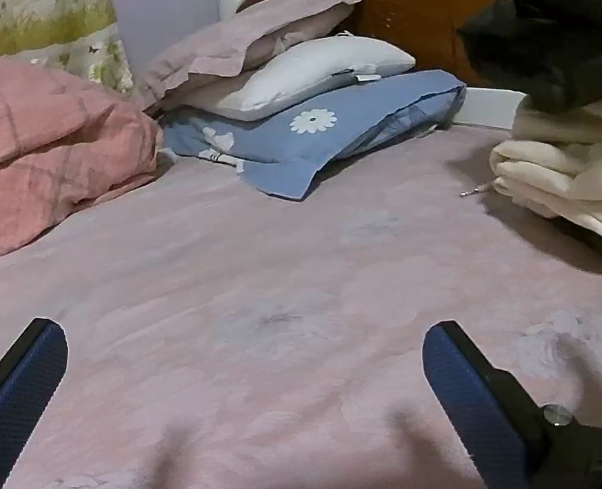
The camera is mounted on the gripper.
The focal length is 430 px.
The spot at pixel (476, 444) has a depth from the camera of 8.2 centimetres.
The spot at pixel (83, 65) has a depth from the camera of 104.2 centimetres.
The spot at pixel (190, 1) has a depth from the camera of 121.6 centimetres.
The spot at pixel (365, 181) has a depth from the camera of 51.5 centimetres.
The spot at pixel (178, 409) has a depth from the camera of 21.0 centimetres.
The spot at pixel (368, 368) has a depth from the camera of 22.7 centimetres.
